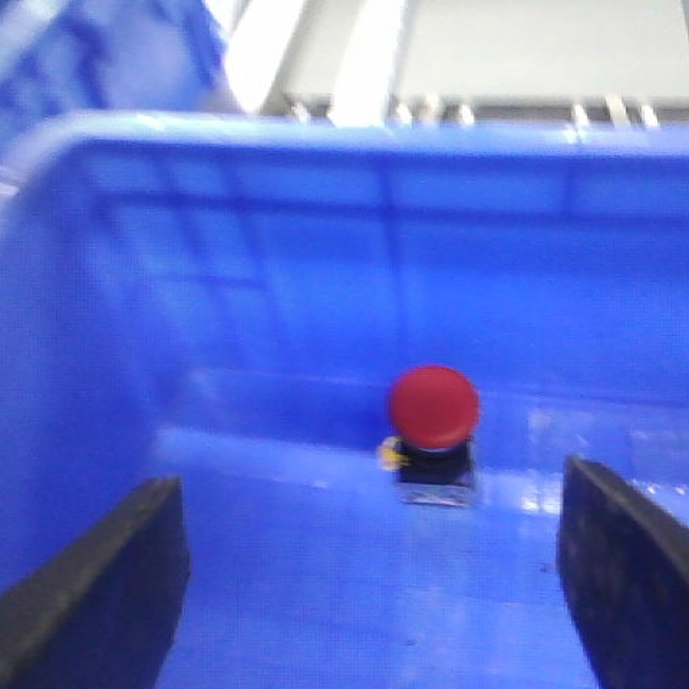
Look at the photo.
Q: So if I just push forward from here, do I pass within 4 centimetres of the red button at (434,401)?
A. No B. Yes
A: A
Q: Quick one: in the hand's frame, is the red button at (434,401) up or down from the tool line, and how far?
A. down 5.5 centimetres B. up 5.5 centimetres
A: A
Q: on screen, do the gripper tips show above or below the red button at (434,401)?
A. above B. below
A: B
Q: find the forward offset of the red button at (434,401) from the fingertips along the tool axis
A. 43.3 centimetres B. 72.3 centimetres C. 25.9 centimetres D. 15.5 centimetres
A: D
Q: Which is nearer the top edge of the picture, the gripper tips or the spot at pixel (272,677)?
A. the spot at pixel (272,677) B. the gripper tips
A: B
